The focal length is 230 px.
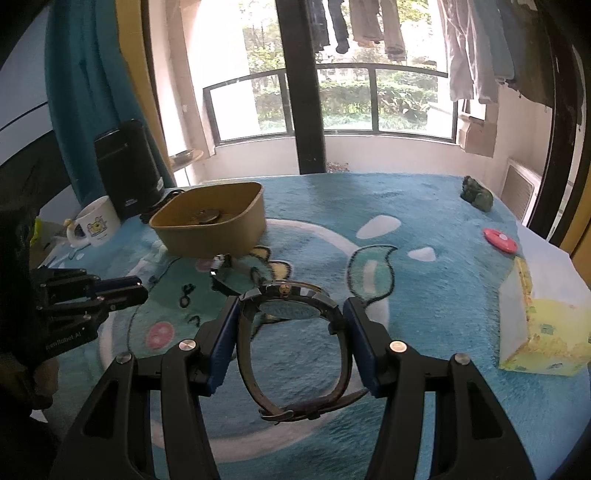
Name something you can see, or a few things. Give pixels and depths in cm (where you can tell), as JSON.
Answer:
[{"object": "tissue box", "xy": [539, 321]}, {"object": "dark-strapped watch", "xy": [291, 299], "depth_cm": 10.0}, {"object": "pink disc", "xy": [500, 238]}]

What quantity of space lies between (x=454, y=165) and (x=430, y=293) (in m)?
1.911

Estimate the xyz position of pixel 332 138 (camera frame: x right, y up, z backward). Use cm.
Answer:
(30.4, 84.2, -163.5)

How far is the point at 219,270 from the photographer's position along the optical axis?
222 mm

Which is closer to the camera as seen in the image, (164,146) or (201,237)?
(201,237)

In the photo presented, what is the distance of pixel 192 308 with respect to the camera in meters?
0.213

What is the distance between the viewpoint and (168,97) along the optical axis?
4.658 ft

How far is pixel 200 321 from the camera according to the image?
198mm

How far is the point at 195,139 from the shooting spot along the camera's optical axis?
5.935 ft

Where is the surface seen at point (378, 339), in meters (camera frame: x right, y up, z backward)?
(0.033, -0.037, -0.079)

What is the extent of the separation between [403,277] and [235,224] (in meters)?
0.181

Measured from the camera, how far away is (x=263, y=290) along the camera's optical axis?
0.104 m

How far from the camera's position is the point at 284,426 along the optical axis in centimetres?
11.6

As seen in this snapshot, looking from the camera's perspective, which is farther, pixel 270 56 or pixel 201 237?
pixel 270 56

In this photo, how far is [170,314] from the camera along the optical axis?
8.20 inches

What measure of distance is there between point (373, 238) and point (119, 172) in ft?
1.669

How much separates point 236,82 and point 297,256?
198.1 centimetres

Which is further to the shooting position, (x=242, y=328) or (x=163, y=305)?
(x=163, y=305)
